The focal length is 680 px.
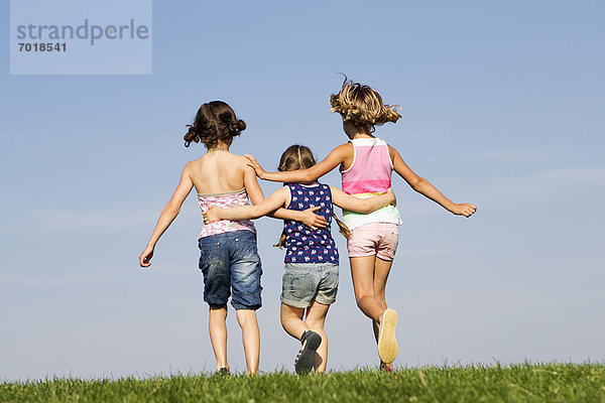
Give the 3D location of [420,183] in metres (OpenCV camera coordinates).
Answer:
(1.51, -0.22, 8.66)

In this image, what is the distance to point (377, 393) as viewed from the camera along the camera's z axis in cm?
554

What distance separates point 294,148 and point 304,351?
239 cm

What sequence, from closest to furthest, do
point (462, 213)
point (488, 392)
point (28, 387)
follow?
1. point (488, 392)
2. point (28, 387)
3. point (462, 213)

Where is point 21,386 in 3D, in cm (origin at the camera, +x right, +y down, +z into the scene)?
(-303, 199, 732)

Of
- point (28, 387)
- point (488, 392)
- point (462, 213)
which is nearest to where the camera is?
point (488, 392)

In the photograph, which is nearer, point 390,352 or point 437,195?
point 390,352

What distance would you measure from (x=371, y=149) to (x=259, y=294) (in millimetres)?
2169

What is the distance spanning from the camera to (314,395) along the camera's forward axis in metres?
5.54

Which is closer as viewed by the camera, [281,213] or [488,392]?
[488,392]

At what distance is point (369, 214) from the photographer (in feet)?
26.4

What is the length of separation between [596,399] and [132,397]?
148 inches

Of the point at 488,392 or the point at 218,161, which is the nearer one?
the point at 488,392

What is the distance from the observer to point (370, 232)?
794 cm

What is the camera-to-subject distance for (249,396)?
552cm

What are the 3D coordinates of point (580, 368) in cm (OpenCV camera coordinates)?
(295, 177, 722)

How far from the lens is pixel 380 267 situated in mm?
8211

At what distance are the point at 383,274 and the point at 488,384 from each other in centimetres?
252

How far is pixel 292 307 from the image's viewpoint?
7859 millimetres

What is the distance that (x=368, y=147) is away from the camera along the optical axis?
8109 mm

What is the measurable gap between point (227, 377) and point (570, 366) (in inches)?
146

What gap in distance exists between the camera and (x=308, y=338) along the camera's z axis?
7270 millimetres

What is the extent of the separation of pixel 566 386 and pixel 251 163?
4.11 metres
